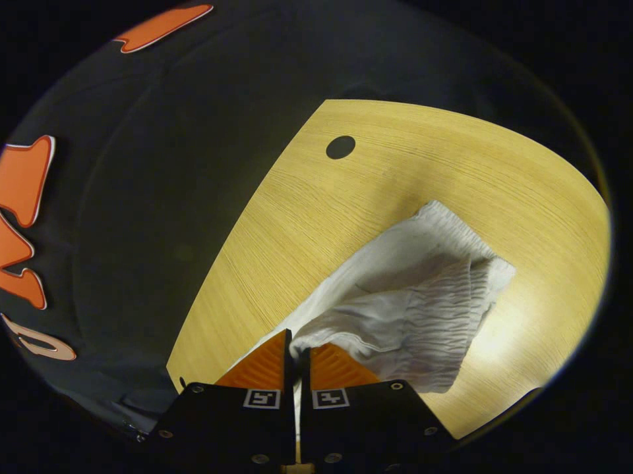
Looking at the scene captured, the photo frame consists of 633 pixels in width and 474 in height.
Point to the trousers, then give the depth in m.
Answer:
[397, 257], 0.206 m

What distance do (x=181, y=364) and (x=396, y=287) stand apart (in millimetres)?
673

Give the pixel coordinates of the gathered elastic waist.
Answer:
(430, 309)

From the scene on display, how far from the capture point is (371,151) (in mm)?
289

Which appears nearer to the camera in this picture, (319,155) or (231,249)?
(319,155)

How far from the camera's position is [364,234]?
25.5cm

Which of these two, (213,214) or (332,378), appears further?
(213,214)

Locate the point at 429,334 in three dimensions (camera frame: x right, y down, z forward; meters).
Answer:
(0.102, 0.095, 0.147)

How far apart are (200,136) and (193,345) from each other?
552mm

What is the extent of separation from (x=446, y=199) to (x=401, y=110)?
0.680 ft

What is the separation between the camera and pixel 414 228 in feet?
0.67

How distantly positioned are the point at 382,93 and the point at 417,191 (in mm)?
408

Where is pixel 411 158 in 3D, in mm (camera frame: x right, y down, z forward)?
(130, -118, 246)

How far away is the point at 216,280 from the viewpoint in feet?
1.36

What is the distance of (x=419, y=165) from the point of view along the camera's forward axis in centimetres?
23.7

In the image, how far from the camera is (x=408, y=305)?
165 millimetres

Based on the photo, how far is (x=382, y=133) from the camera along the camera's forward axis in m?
0.29

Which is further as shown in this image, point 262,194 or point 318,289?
point 262,194

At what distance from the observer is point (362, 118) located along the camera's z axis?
0.32 meters
